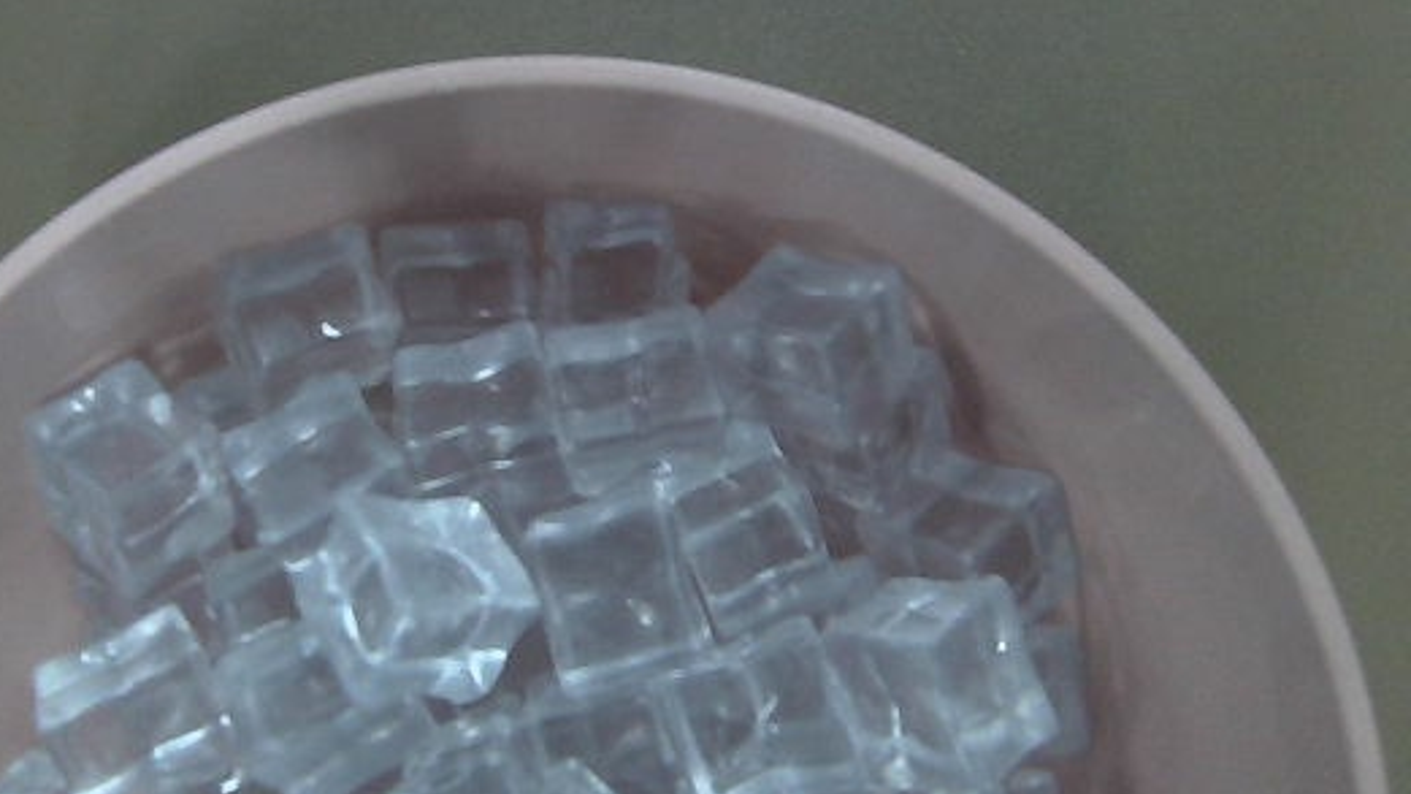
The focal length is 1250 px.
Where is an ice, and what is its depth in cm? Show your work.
Location: (131, 727)
Edges: (98, 643), (168, 793)
Size in the image = √((168 − 98)² + (793 − 643)²) = 166 px
True size ≈ 2.4 cm
Depth = focal length × true size / size in the image = 1250 × 2.4 / 166 = 18.1 cm
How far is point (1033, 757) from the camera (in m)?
0.19
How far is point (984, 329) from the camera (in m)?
0.18
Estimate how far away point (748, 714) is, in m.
0.18
